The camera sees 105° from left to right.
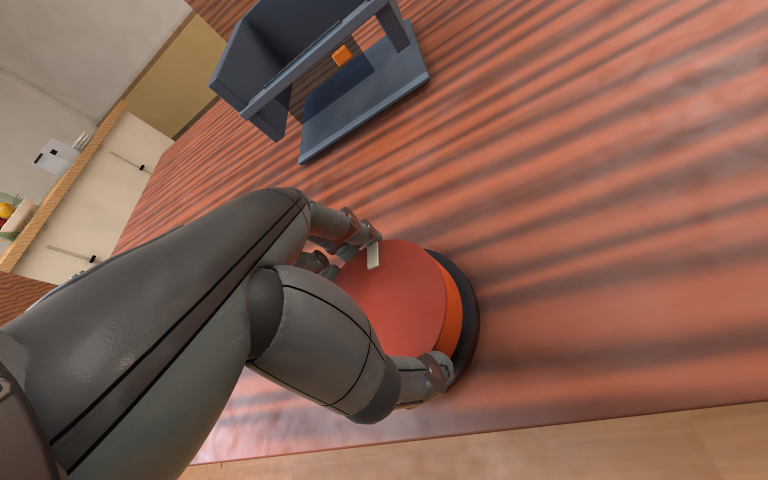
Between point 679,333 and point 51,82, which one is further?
point 51,82

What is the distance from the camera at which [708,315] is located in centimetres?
14.9

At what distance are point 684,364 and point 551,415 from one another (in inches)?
2.70

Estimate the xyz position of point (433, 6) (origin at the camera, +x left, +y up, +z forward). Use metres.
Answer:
(-0.076, 0.357, 0.454)

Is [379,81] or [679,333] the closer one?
[679,333]

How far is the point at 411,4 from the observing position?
19.70 inches

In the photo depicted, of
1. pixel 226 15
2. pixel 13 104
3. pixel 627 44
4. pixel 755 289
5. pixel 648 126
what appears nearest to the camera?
pixel 755 289

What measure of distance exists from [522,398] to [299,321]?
0.158 m

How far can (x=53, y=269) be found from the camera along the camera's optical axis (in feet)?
5.994

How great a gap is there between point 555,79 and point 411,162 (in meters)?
0.149

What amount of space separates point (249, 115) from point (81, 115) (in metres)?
5.214

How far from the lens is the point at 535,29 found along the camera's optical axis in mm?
308

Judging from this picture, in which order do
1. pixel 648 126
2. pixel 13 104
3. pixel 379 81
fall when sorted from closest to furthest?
1. pixel 648 126
2. pixel 379 81
3. pixel 13 104

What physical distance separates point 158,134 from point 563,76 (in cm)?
347.2

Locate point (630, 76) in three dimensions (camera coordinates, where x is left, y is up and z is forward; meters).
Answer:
(-0.189, 0.126, 0.228)

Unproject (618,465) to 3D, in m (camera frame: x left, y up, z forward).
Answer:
(-0.525, -0.505, 0.665)

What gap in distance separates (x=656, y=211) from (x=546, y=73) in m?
0.167

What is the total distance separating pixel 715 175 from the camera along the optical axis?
17.2 cm

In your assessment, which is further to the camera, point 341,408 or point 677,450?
point 677,450

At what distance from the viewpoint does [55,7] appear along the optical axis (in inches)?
114.30

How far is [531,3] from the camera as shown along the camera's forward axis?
0.330 m

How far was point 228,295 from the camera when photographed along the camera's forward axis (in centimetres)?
7.2

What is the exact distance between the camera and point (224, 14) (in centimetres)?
133.8
